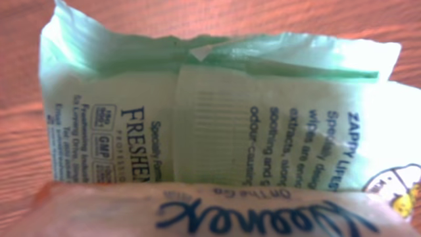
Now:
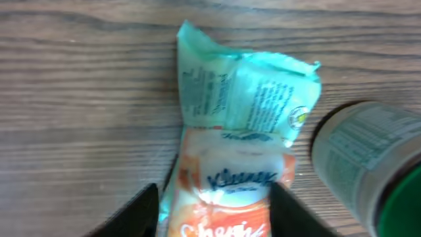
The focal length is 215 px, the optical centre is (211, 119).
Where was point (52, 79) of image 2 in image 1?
[27, 157]
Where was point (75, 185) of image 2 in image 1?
out of view
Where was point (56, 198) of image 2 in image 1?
out of view
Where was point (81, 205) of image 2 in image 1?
out of view
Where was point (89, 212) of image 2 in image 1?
out of view
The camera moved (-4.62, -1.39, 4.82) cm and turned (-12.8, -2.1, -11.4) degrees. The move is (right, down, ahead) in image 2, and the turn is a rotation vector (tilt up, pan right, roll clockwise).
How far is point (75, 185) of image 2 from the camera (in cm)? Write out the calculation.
In image 1: out of view, so can't triangulate
Depth: about 15.0 cm
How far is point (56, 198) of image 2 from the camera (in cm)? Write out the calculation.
In image 1: out of view, so can't triangulate
Depth: about 15.2 cm
